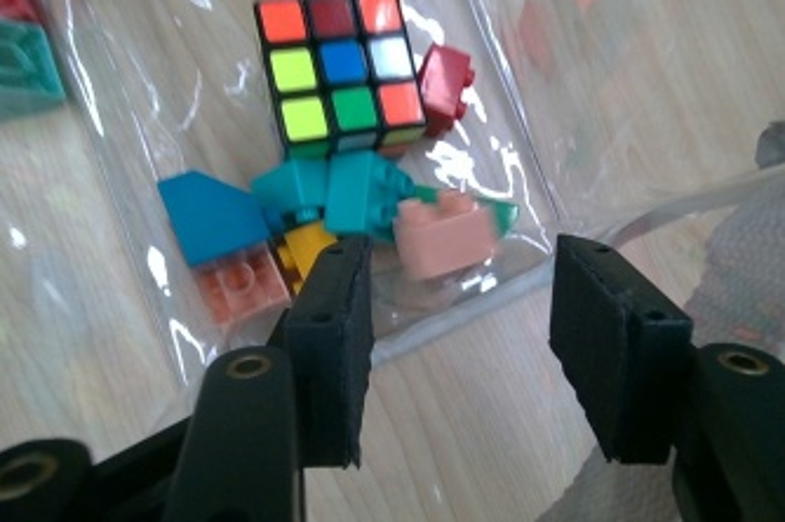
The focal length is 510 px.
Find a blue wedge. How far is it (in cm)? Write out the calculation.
Position in the image: (205, 219)
Opposite edges: (171, 227), (253, 196)
Span in the image = sqrt((253 - 171)**2 + (227 - 196)**2) = 88 px
Actual span ~ 2.8 cm
Depth = focal length * actual span / span in the image = 510 * 2.8 / 88 = 16.2 cm
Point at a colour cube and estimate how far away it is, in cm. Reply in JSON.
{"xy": [339, 69], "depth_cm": 18.8}
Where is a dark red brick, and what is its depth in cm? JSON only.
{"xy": [447, 81], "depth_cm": 22.3}
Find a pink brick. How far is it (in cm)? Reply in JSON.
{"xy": [447, 238], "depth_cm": 20.1}
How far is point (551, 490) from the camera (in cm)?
25.0
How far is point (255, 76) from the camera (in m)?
0.238
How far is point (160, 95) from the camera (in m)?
0.227
